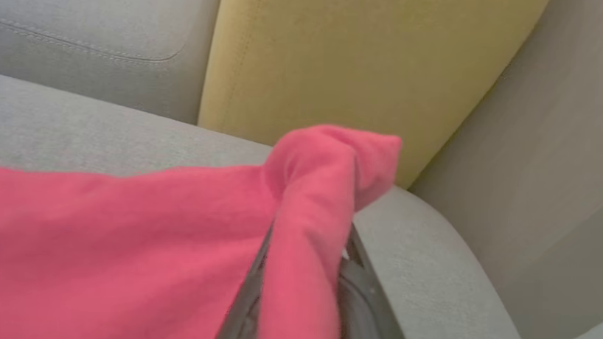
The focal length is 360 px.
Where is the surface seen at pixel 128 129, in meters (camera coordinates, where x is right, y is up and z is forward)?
(-0.126, 0.029, 0.268)

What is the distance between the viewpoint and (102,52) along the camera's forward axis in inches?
16.13

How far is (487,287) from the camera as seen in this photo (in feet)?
1.014

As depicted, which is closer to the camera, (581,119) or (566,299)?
(581,119)

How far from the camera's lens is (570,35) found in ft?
1.171

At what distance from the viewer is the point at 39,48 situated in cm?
38.5

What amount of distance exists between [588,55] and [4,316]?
46.2 cm

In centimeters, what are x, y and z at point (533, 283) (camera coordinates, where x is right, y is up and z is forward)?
(23.6, -11.6, 35.8)

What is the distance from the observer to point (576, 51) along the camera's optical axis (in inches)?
13.66

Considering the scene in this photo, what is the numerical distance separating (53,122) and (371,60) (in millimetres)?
279

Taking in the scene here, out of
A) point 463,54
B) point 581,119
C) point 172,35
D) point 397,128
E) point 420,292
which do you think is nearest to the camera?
point 420,292

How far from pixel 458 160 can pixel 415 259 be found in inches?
8.28

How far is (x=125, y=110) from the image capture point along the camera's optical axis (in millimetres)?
296

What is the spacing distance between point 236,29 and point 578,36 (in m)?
0.337

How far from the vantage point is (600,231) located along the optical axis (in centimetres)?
32.3

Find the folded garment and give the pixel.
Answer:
[56, 273]

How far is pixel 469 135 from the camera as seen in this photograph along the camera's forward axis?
0.444 metres

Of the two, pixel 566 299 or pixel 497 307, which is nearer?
pixel 497 307
